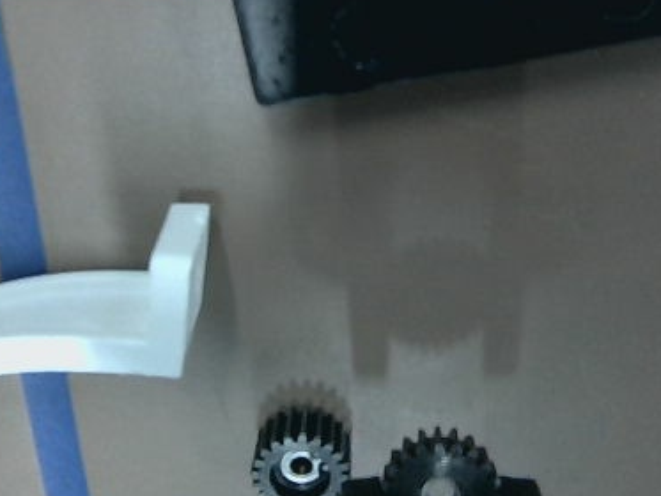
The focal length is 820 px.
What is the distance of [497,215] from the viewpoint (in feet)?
0.565

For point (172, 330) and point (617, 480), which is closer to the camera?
point (172, 330)

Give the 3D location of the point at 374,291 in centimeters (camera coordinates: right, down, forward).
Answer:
(1.0, 0.9, 18.0)

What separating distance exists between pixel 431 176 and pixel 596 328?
0.052 meters

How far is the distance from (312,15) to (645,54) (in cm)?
6.6

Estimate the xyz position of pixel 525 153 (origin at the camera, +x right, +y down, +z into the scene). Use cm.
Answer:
(4.0, -2.0, 16.7)

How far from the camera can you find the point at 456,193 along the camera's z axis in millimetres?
171

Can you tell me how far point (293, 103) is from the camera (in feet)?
0.538

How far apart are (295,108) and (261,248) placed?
3.1 centimetres

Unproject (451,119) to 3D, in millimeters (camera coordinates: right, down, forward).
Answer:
(24, -26, 165)

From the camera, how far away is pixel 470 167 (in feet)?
0.552

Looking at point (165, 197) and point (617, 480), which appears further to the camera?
point (617, 480)

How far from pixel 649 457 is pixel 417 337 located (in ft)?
0.217

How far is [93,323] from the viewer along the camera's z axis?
0.163 m

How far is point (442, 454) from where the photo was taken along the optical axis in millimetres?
147

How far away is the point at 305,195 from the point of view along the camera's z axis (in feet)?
0.563

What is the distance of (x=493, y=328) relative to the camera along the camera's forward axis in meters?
0.182

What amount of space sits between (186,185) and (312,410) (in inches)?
2.37

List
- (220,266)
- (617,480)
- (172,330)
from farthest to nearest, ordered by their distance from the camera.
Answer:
(617,480) → (220,266) → (172,330)

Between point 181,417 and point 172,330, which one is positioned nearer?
point 172,330

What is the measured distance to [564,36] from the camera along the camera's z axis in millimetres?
147

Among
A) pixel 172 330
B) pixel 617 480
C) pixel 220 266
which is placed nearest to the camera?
pixel 172 330
